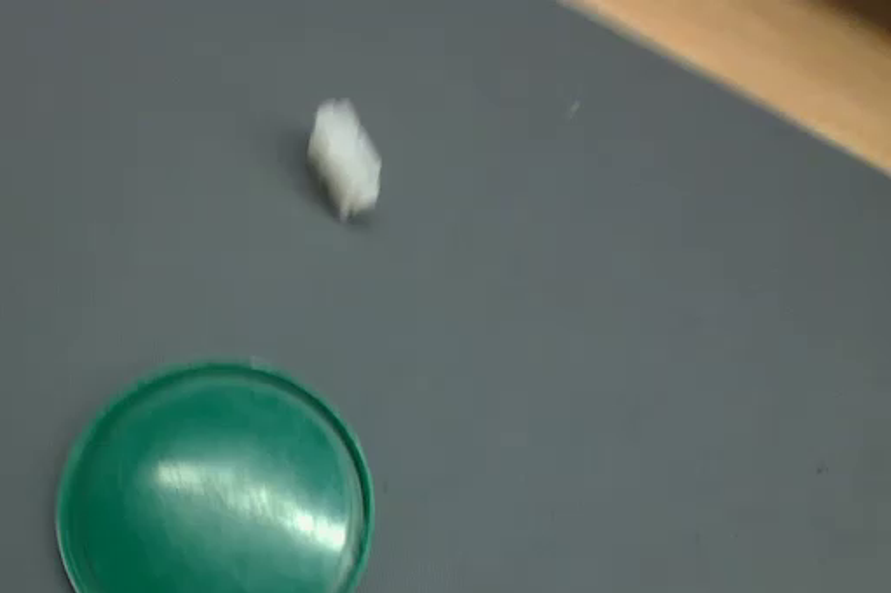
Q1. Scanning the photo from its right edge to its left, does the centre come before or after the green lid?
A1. Before

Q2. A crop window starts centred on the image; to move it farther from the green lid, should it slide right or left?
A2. Right

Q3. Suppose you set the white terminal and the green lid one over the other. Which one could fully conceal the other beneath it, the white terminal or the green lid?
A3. The green lid

